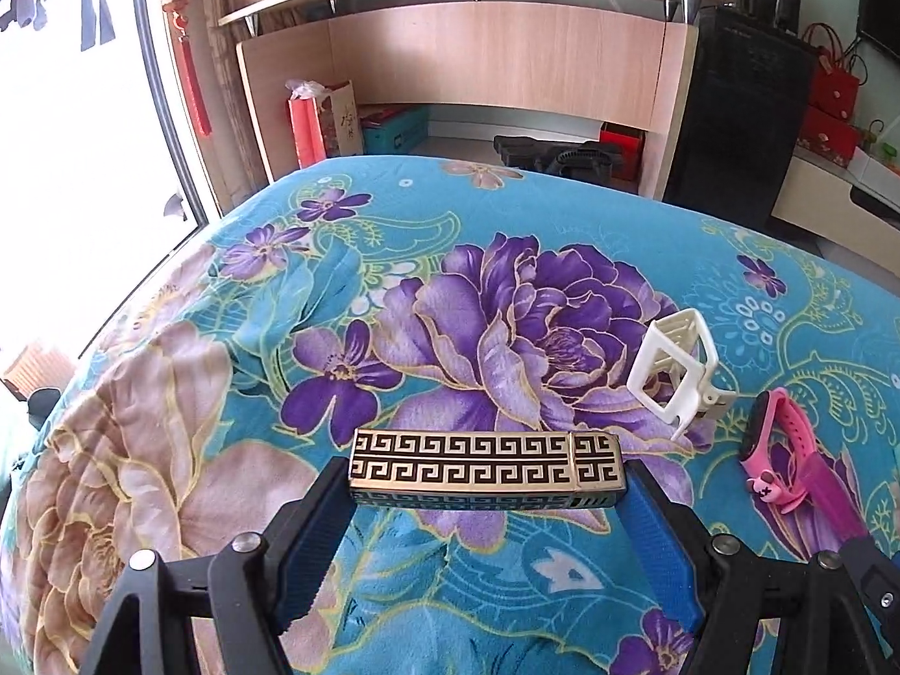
Since the gold-and-black patterned bar @ (485, 463) won't move, the watch @ (775, 445) must go to the left in the image to meet it.
In distance from the camera, the gold-and-black patterned bar @ (485, 463) compared with the watch @ (775, 445) is closer.
